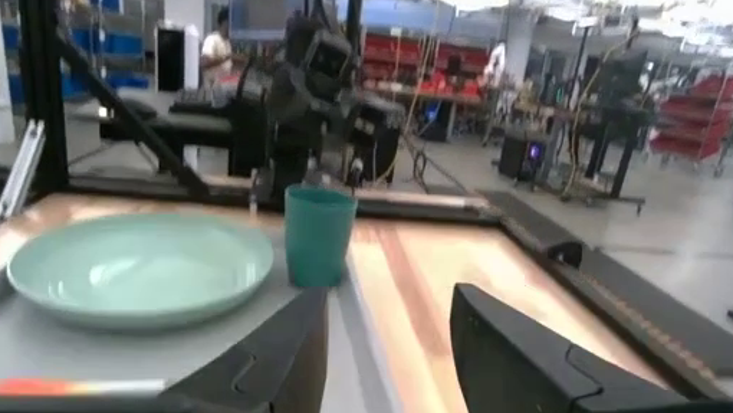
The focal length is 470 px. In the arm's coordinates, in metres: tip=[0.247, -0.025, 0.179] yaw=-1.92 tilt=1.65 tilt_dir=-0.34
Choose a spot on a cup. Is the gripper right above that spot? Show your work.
Cup: pixel (319, 235)
Where the gripper would land: below the image
Error right in the image ≈ -0.027 m
Error up in the image ≈ 0.372 m
Image right, in the arm's axes = (cos(yaw), sin(yaw)) = (cos(-1.92), sin(-1.92)) = (-0.342, -0.940)
Image up, in the arm's axes = (-sin(yaw), cos(yaw)) = (0.940, -0.342)
Move = error right × image right + error up × image up = -0.027 × (-0.342, -0.940) + 0.372 × (0.940, -0.342) = (0.359, -0.102) m
Goal = tip + move = (0.247, -0.025) + (0.359, -0.102) = (0.606, -0.127) m
Length of the move = √(0.359² + (-0.102)²) = 0.373 m
Lined up (within 0.02 m)? 0.373 ≥ 0.02, so no
